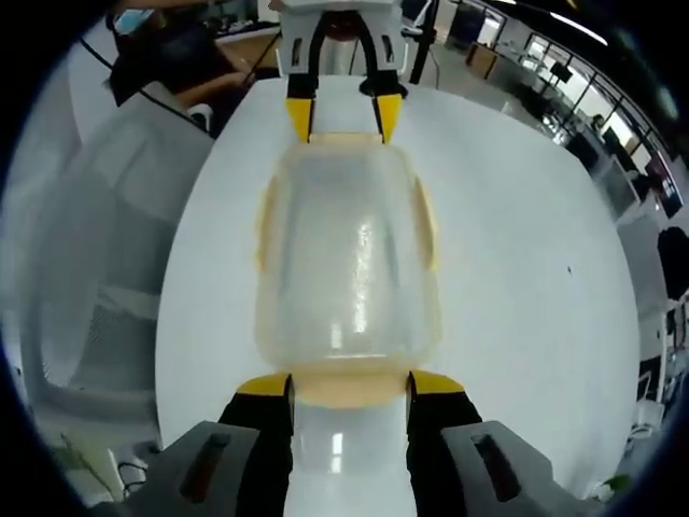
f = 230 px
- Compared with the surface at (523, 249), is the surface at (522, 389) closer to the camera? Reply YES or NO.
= YES
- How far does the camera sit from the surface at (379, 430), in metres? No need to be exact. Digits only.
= 0.16
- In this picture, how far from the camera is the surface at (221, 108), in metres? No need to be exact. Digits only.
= 0.55
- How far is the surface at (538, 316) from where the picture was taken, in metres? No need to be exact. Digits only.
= 0.22
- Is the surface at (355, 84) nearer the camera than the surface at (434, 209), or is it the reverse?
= surface at (434, 209)
